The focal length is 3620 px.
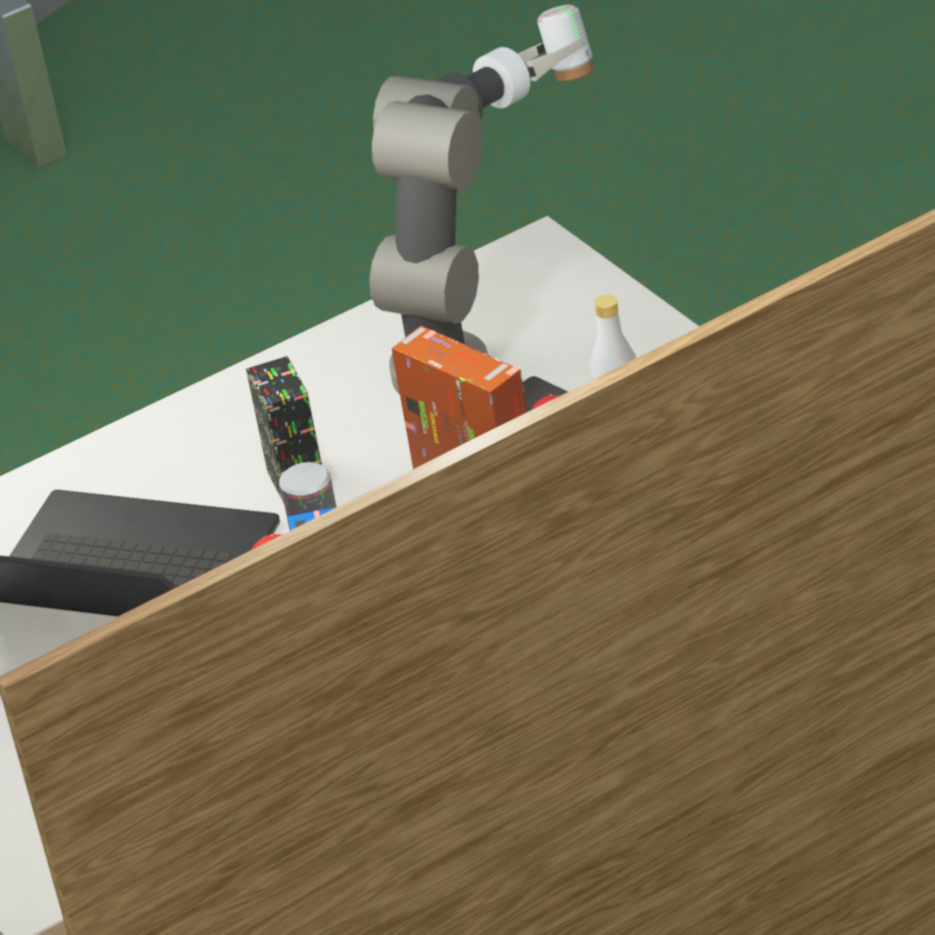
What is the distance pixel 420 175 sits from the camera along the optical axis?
476.7 cm

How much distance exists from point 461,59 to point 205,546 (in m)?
2.820

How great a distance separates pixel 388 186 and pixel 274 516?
2353 mm

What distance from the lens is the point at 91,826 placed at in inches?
148.78

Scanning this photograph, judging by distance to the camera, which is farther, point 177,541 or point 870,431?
point 177,541

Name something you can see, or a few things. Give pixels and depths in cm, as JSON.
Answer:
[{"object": "box", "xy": [282, 417], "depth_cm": 467.7}]

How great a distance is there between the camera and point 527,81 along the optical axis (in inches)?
198.56

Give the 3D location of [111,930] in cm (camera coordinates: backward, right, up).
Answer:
(-386.6, -38.0, -49.5)

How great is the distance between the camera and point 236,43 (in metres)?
7.517

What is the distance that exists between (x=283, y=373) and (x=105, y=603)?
0.388m

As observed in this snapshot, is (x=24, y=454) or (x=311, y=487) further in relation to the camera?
(x=24, y=454)

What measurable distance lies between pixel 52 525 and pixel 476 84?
854 mm

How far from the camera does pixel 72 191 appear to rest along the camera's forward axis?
714.5cm

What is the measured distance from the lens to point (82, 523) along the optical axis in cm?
478.0

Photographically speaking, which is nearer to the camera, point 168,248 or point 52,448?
point 52,448

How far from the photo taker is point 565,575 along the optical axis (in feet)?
13.110

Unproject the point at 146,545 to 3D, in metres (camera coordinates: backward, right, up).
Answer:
(-4.721, -0.419, -0.102)

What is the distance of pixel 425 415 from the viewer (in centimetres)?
469.6
